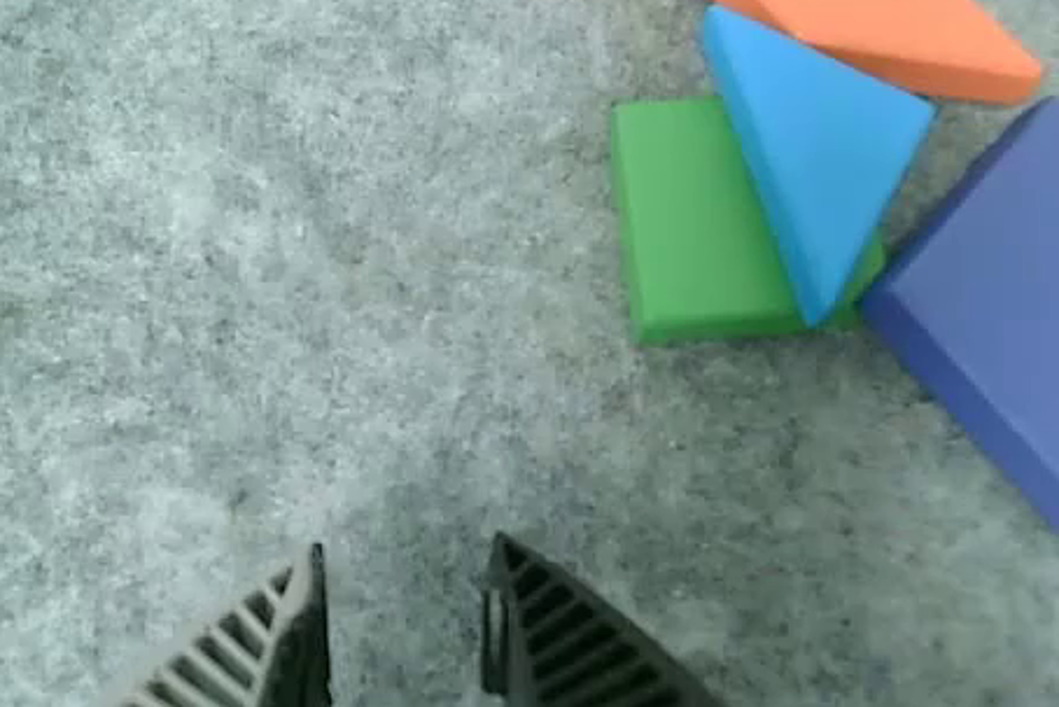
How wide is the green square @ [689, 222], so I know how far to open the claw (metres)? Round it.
Best guess: 0.02 m.
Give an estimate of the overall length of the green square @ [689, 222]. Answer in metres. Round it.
I'd put the green square @ [689, 222] at 0.03 m.
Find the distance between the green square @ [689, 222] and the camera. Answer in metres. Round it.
The camera is 0.14 m from the green square @ [689, 222].
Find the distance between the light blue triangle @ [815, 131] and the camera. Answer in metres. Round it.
Roughly 0.14 m.
